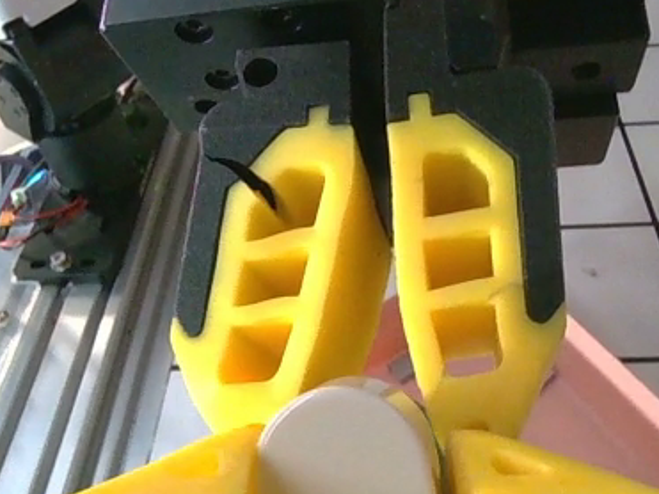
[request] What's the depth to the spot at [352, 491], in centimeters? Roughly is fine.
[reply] Along the camera's viewing axis, the spot at [352, 491] is 8 centimeters out.
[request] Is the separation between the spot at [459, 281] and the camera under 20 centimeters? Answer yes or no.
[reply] Yes
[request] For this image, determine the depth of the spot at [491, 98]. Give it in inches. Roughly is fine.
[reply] In camera coordinates, the spot at [491, 98] has a depth of 4 inches.
